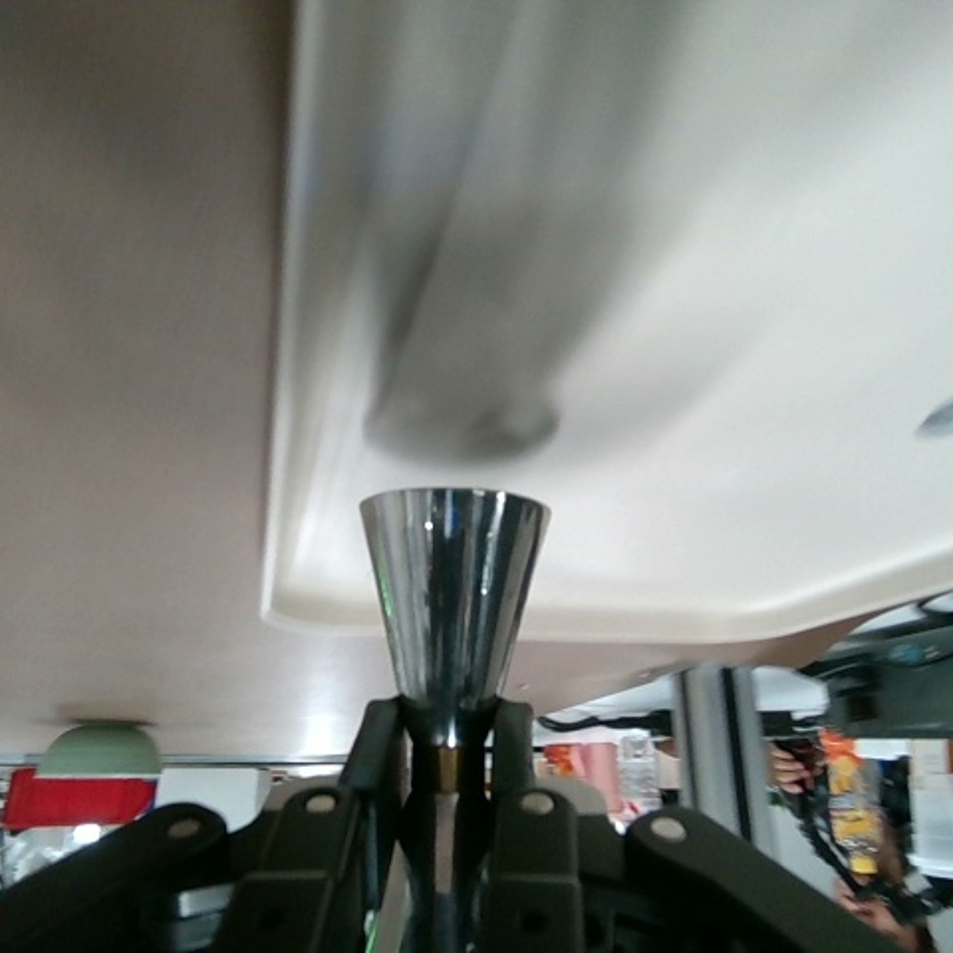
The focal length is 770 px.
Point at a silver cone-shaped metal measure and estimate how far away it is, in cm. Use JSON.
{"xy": [455, 550], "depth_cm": 13.9}
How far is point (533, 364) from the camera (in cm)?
13.9
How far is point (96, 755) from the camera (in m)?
0.836
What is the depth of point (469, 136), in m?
0.089
